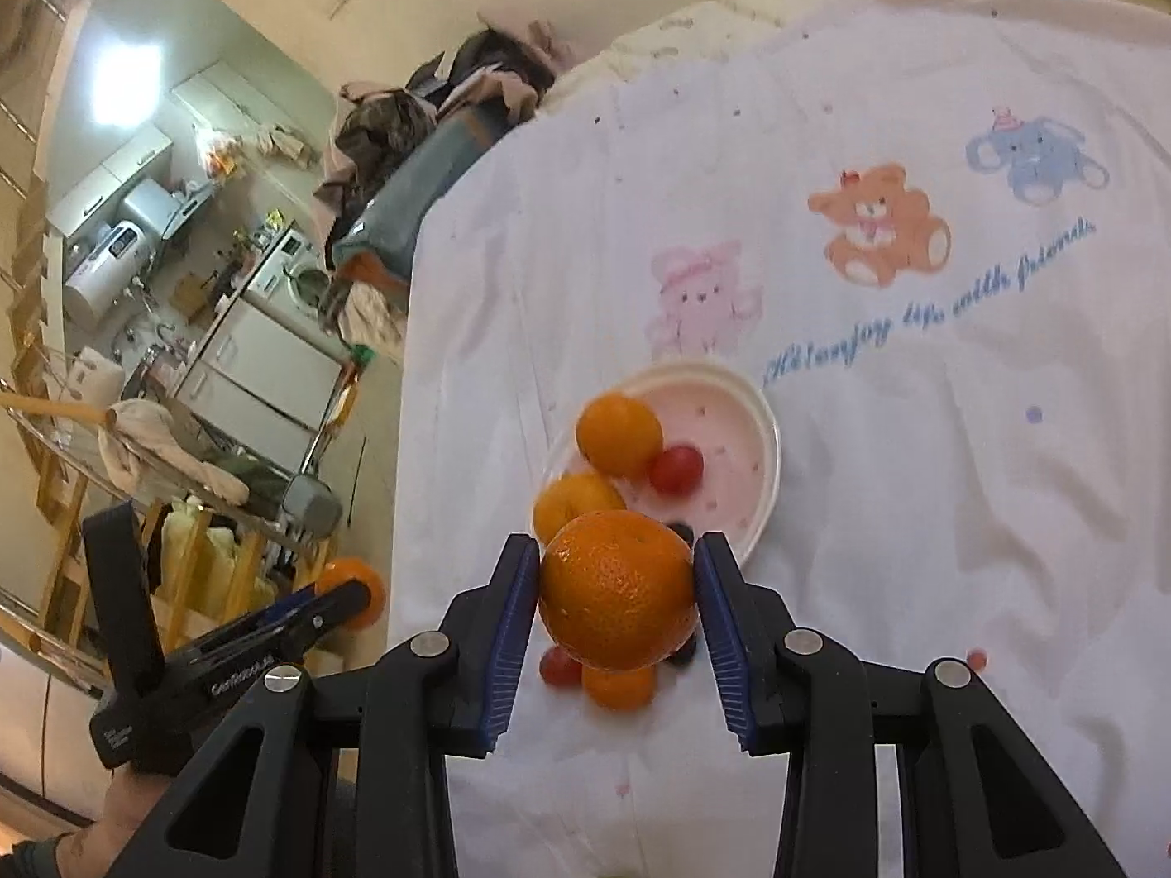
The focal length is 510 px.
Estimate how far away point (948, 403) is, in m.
0.248
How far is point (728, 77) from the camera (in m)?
0.606
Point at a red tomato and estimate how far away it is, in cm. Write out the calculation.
Location: (676, 470)
Edge pixels: (649, 470), (703, 470)
Apparent span = 703 − 649 = 54 px
Physical span ≈ 3.6 cm
Distance from the camera = focal length × physical span / apparent span = 510 × 3.6 / 54 = 34.0 cm
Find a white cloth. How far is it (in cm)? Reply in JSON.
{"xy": [1043, 445], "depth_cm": 19.7}
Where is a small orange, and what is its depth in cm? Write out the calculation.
Location: (620, 433)
Edge pixels: (582, 411), (654, 457)
Apparent span = √((654 − 582)² + (457 − 411)²) = 85 px
Physical span ≈ 5.9 cm
Distance from the camera = focal length × physical span / apparent span = 510 × 5.9 / 85 = 35.4 cm
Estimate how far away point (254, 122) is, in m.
2.178
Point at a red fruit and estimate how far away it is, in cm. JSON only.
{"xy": [561, 672], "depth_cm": 29.2}
